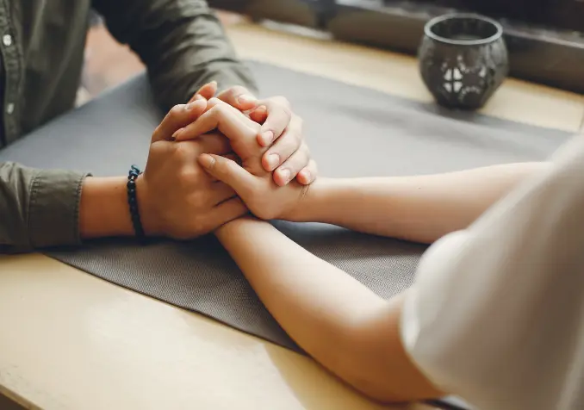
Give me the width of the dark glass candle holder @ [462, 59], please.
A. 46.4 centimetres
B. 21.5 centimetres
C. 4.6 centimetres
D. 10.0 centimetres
D
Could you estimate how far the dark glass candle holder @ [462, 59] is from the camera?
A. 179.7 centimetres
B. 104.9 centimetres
B
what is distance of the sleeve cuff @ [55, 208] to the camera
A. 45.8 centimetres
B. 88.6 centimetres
B
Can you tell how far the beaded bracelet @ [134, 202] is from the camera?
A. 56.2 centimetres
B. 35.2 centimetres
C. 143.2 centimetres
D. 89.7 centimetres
D
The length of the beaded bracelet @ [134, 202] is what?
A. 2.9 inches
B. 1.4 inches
A
